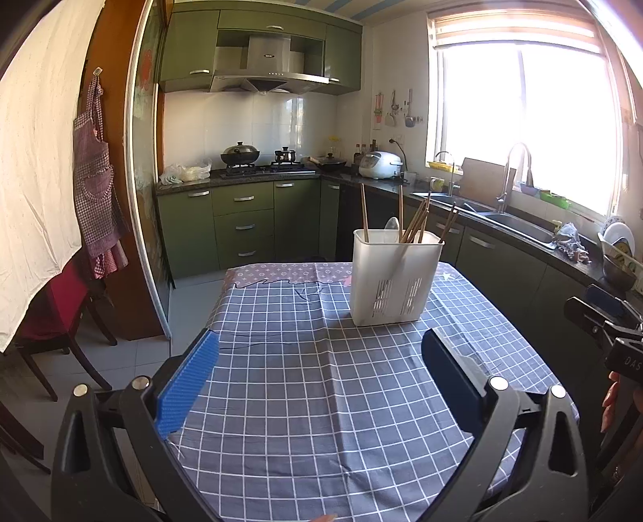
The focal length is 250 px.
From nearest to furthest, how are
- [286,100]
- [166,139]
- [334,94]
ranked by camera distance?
[166,139] → [286,100] → [334,94]

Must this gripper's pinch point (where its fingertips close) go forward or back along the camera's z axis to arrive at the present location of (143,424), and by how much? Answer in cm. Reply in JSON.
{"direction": "back", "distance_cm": 8.6}

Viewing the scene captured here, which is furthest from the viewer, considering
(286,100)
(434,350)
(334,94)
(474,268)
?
(334,94)

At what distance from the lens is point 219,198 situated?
62.80 inches

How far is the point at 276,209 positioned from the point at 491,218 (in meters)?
1.463

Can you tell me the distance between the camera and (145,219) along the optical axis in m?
1.130

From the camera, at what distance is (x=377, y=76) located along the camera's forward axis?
67.41 inches

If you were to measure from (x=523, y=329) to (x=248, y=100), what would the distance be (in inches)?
98.47

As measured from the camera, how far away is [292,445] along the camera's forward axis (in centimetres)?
21.9

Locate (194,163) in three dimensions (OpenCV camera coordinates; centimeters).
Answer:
(-107.8, -86.2, 182.4)

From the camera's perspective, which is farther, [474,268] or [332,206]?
[332,206]

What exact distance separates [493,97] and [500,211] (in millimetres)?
806

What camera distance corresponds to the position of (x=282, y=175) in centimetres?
174.6

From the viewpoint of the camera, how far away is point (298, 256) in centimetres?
213.8

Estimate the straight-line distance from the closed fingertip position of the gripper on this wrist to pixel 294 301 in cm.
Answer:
35.4

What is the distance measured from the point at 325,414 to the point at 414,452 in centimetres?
11.9

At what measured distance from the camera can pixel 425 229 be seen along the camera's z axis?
1099 mm

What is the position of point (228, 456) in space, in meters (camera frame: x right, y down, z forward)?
(-0.099, 0.211, 0.195)

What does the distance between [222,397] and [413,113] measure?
2037 millimetres

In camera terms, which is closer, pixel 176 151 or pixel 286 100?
pixel 176 151

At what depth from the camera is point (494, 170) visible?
112.3 cm

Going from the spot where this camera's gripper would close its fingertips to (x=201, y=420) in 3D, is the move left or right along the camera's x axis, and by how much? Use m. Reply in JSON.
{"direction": "left", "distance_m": 0.143}

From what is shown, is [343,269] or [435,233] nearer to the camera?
[343,269]

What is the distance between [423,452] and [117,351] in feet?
5.326

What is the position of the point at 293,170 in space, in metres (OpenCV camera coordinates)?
(-0.211, -0.745, 1.896)

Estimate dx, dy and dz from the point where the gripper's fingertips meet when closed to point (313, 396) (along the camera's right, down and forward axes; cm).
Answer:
(-0.7, 13.6, 15.4)

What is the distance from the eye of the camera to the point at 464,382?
0.068 metres
